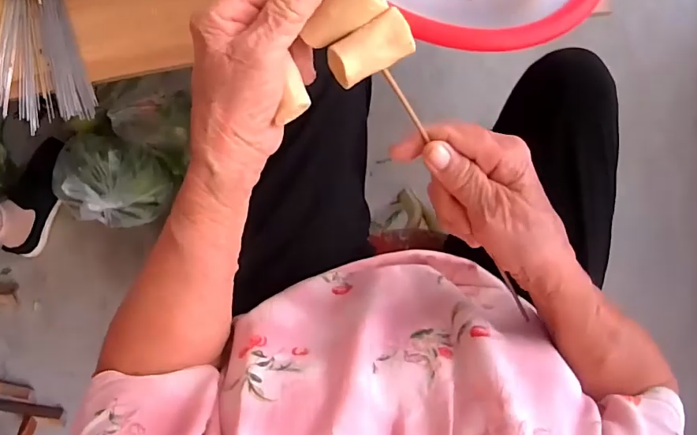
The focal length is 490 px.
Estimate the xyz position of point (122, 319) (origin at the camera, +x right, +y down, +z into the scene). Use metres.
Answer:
(-0.149, 0.074, 0.300)

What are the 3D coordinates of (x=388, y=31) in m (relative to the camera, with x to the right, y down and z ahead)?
(0.025, -0.102, 0.256)

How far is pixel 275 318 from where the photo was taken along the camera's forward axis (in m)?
0.336

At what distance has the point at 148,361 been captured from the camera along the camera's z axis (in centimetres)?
29.5

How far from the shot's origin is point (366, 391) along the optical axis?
0.907ft

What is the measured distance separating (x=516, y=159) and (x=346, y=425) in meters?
0.175

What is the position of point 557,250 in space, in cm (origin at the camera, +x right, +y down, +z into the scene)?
(13.2, 2.4, 28.3)

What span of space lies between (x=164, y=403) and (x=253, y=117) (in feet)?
0.597

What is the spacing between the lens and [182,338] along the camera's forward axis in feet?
0.984

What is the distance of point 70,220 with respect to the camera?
0.809 metres

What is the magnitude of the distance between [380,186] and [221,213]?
1.207 feet

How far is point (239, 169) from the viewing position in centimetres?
26.5

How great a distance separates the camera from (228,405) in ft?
0.925

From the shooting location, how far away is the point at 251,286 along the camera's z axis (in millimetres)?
369

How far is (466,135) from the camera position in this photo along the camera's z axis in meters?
0.280
